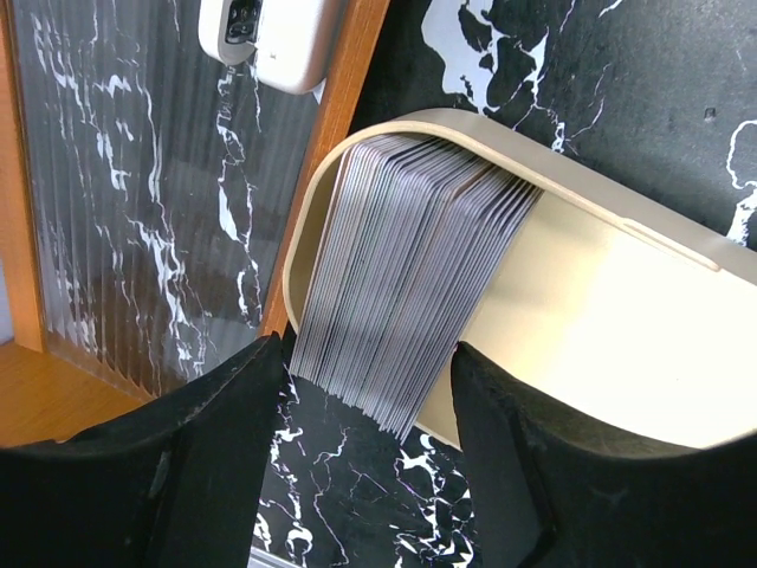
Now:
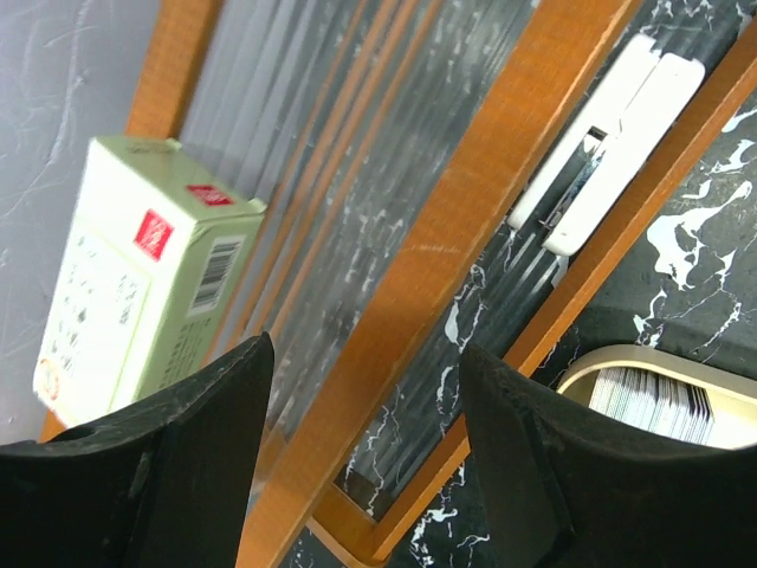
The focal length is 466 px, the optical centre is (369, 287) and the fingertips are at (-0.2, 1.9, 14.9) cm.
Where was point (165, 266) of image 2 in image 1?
out of view
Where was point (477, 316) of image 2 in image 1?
[249, 201]
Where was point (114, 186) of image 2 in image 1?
out of view
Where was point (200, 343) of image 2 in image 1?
out of view
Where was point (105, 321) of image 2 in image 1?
out of view
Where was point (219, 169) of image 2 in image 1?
out of view
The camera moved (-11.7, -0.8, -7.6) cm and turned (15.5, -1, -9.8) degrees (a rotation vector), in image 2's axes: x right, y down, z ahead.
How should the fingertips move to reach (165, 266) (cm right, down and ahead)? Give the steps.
Same point in image 1: out of view, so can't triangulate
Estimated depth ~ 14.3 cm
Right of the camera = (x - centre x) * depth / focal length = (165 - 369) * 14.3 / 466 = -6.3 cm
Down from the camera = (y - centre y) * depth / focal length = (266 - 287) * 14.3 / 466 = -0.6 cm
Offset = (right, down, depth) - fingertips = (-6.3, -0.6, 14.3) - (-0.2, 1.9, 14.9) = (-6.1, -2.5, -0.6) cm
Would closing now pinch that exact spot? no
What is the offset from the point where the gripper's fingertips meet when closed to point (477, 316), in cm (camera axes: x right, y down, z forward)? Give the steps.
Same point in image 1: (249, 201)
Lens distortion: small
Without the rotation = (249, 201) rotated by (-15.5, 1, 9.8) degrees = (265, 310)
Parallax in x = 265 - 477 = -212 px
Pixels from centre = 265 - 369 = -104 px
Depth = (focal length * move right - pixels from centre * move ahead) / parallax = (466 * (-11.7) - (-104) * (-7.6)) / (-212) = (-5452.2 - 790.4) / (-212) = -6242.6 / (-212) = 29.4 cm
Right of the camera = (x - centre x) * depth / focal length = (477 - 369) * 29.4 / 466 = 6.8 cm
Down from the camera = (y - centre y) * depth / focal length = (316 - 287) * 29.4 / 466 = 1.8 cm
Offset = (right, down, depth) - fingertips = (6.8, 1.8, 29.4) - (-0.2, 1.9, 14.9) = (7.0, -0.1, 14.5) cm
Would closing now pinch that exact spot? no
